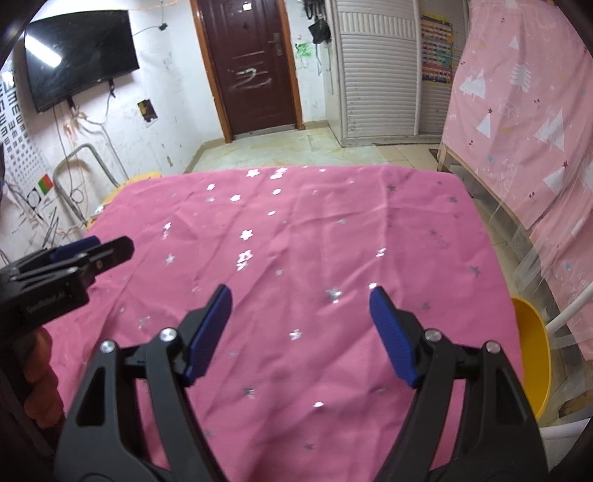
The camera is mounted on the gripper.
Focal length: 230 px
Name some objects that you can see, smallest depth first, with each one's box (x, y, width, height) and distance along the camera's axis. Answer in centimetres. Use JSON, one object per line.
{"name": "pink star tablecloth", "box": [49, 166, 473, 316], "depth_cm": 12.1}
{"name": "white louvered cabinet", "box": [322, 0, 144, 146], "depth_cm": 157.1}

